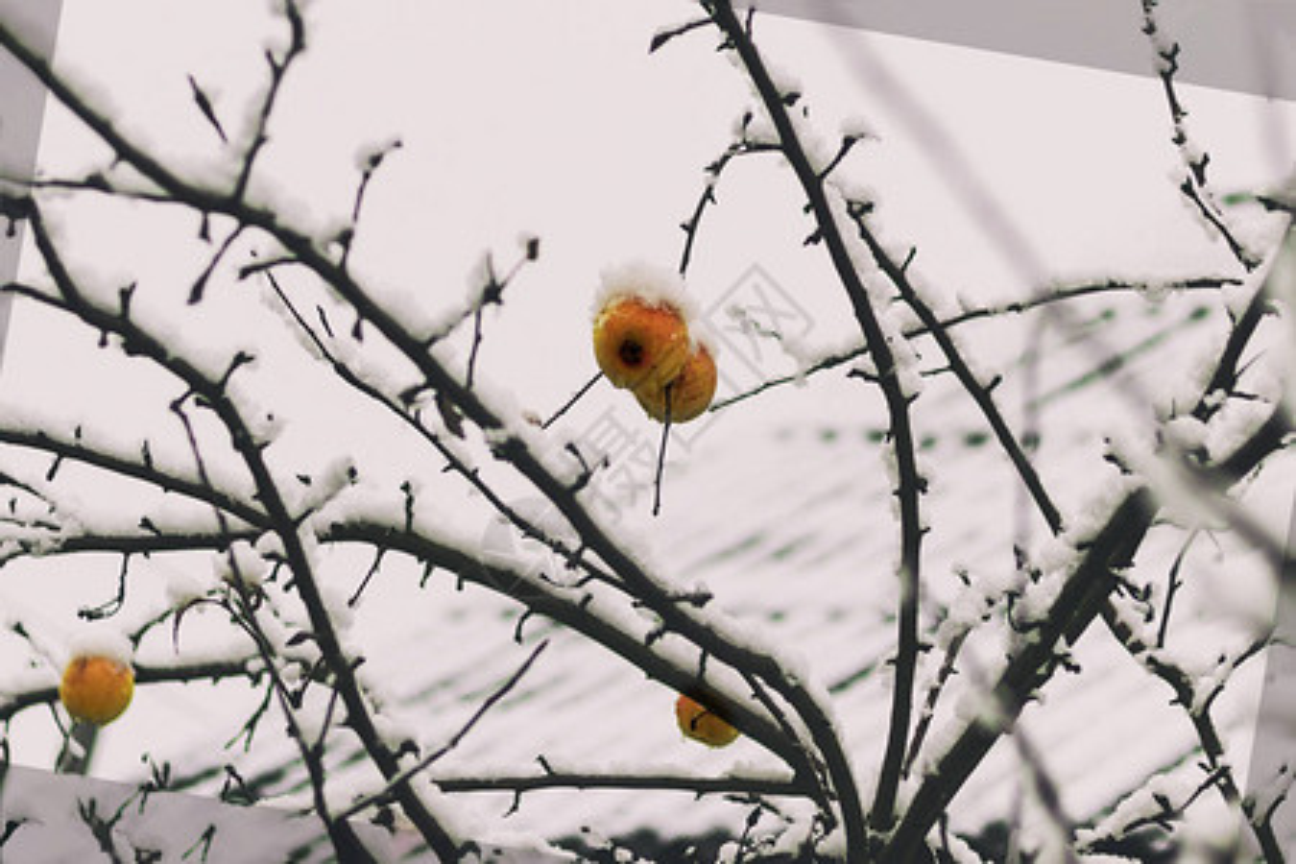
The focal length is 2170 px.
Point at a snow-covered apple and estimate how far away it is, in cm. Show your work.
Pixel: (640, 341)
Opposite edges: (594, 326), (686, 358)
Size in the image = √((686 − 594)² + (358 − 326)²) = 97 px
True size ≈ 6.0 cm
Depth = focal length × true size / size in the image = 2170 × 6.0 / 97 = 134.2 cm
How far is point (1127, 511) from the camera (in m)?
1.263
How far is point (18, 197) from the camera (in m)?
1.100
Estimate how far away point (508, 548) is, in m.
1.360
